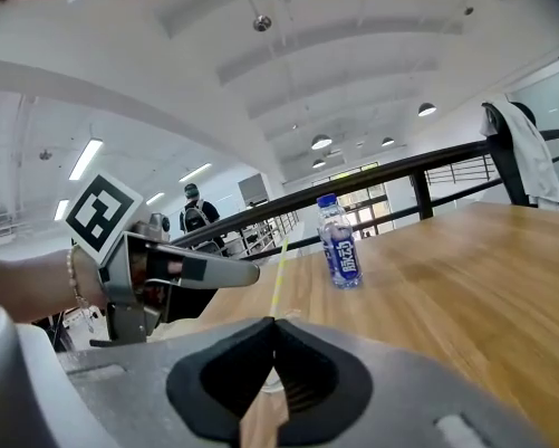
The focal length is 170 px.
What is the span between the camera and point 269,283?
0.53 metres

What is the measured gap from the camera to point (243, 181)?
542.5cm

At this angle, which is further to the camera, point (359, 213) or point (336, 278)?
point (359, 213)

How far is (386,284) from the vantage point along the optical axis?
30.9 centimetres

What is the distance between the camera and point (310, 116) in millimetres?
4682

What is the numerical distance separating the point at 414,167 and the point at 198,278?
897 mm

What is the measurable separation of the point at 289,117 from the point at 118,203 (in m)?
5.40

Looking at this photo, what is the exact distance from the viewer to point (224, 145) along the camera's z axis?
96.30 inches

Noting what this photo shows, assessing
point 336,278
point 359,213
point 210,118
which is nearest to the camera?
point 336,278

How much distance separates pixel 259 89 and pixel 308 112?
1778 mm

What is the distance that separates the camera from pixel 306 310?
0.33m

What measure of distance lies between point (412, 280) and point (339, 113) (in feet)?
19.79

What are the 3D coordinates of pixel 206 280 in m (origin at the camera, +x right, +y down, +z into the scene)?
(-0.065, 0.051, 0.139)

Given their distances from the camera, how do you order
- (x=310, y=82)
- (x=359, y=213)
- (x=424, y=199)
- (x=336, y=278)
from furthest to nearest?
(x=359, y=213) → (x=310, y=82) → (x=424, y=199) → (x=336, y=278)

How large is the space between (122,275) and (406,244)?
61.6 cm

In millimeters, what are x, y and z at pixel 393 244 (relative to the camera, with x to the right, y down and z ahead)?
(363, 59, 482)

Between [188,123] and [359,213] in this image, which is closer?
[188,123]

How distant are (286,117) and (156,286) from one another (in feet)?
17.58

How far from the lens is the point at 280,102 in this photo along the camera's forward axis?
382.0 cm

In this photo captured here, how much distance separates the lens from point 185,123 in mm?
1541

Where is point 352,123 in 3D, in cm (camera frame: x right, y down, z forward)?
(265.0, -368.0, 550.2)

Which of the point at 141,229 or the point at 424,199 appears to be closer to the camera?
the point at 141,229

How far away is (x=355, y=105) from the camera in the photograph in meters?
4.50
